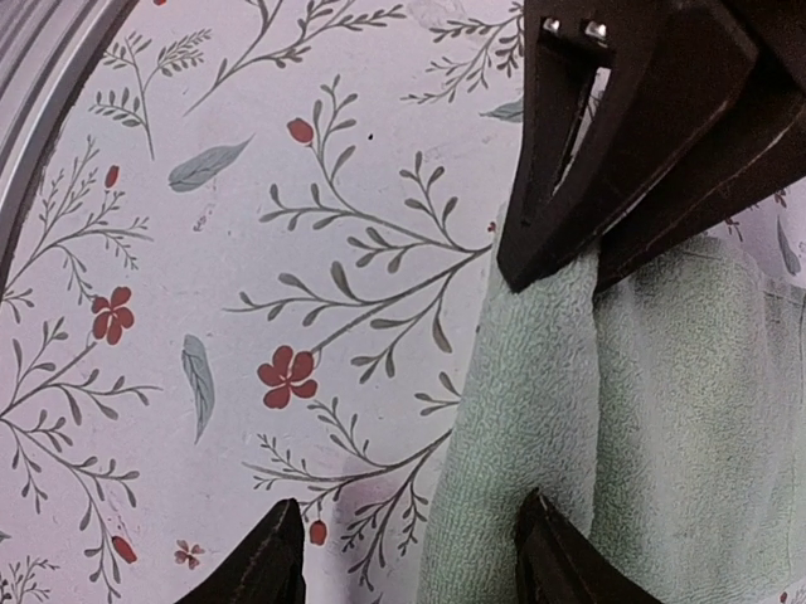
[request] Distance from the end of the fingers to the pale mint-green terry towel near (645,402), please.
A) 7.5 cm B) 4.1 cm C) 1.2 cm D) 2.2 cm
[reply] A
